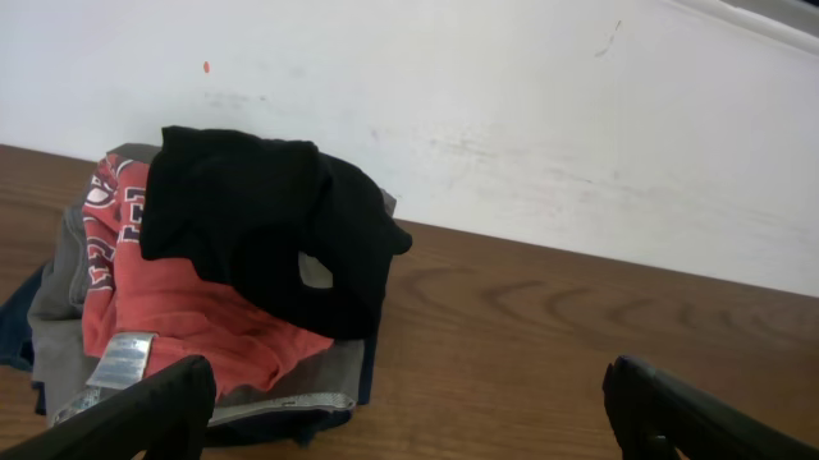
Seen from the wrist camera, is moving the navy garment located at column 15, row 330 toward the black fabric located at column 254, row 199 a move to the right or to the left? right
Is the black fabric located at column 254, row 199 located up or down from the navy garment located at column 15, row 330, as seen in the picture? up
